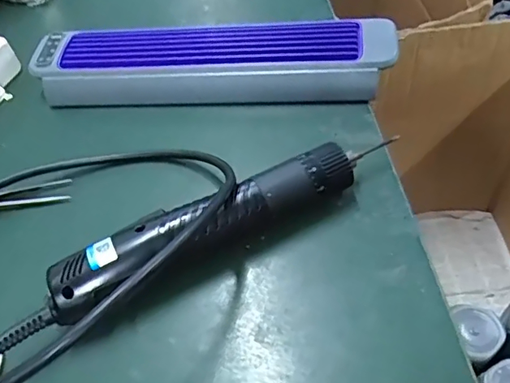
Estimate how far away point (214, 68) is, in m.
0.393
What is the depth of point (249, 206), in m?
0.293
